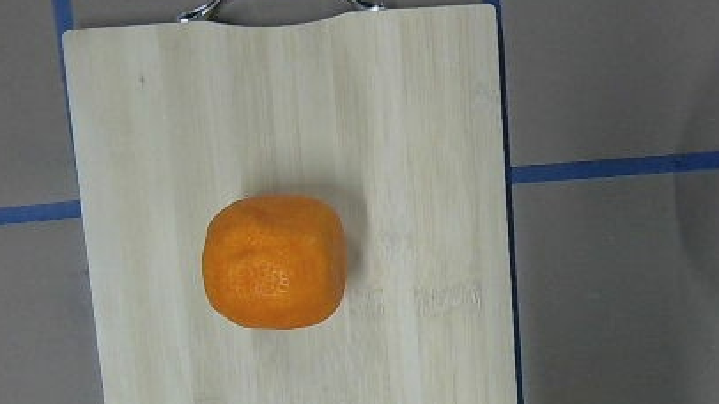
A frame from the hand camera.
[request] From this photo, how wide is the orange at (273, 261)? In mm, please.
[reply] 73
[request] How far into the scene is the orange at (273, 261), counting from the camera? In mm, please.
[reply] 408
